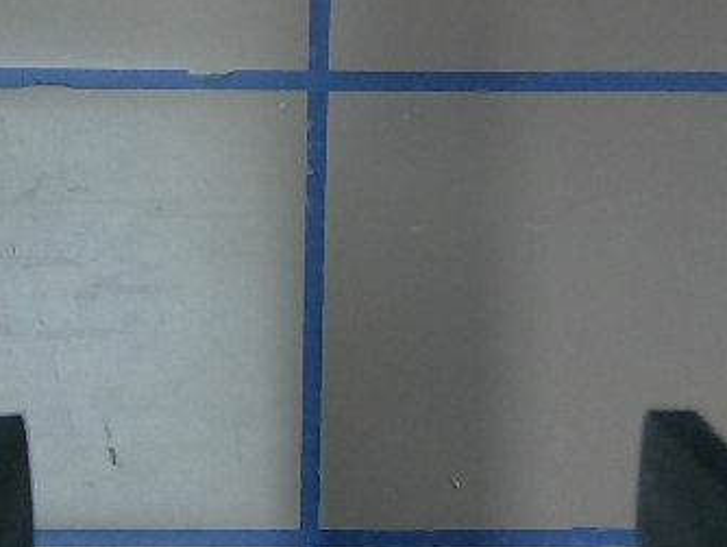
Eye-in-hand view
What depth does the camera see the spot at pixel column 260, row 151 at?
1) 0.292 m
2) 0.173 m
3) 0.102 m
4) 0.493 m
4)
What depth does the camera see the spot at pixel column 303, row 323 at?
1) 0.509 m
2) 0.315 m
1)
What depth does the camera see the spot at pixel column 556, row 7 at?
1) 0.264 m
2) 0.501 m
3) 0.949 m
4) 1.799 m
2)
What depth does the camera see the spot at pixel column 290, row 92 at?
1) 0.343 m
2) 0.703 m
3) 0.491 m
3)
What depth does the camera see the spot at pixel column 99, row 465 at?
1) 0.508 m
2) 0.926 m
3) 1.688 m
1)
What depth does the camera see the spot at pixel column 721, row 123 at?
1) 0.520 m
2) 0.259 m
1)
